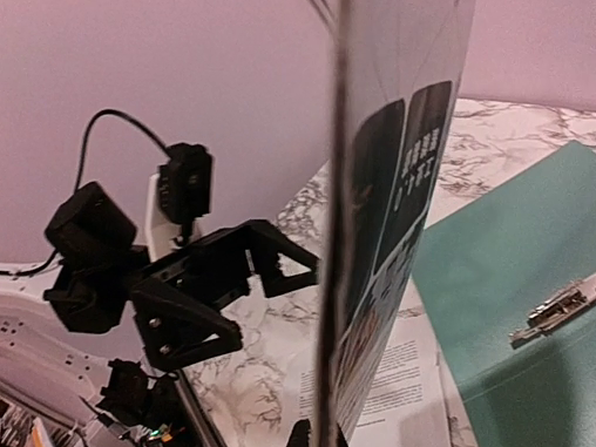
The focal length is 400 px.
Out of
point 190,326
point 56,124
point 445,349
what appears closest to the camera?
point 190,326

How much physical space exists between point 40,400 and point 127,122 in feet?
1.97

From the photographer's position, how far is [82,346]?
69.6cm

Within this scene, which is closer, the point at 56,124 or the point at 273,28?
the point at 56,124

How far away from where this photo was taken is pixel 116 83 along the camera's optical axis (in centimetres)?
61.4

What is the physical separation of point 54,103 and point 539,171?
29.63 inches

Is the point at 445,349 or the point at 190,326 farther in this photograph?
the point at 445,349

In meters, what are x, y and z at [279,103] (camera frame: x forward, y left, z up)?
(0.787, 0.038, 0.242)

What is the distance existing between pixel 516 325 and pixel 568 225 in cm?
14.2

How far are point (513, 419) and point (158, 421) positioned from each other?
1.659ft

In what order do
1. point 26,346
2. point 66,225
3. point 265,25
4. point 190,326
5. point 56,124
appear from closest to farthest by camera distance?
point 190,326, point 66,225, point 26,346, point 56,124, point 265,25

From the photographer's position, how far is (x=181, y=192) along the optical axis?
270mm

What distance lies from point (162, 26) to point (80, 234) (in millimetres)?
490

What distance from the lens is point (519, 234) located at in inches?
17.32

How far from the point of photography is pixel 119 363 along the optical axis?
534 mm

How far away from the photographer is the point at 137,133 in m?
0.66

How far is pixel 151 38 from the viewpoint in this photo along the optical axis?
62.1 centimetres

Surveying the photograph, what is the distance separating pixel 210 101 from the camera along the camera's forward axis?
712mm

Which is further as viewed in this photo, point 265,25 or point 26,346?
point 265,25

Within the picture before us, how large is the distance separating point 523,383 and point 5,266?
0.57 meters

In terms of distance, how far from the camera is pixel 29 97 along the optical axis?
1.769ft

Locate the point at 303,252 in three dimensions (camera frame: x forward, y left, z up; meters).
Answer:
(0.301, -0.004, -0.022)

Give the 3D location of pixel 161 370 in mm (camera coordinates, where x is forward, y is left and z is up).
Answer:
(254, 95, -101)
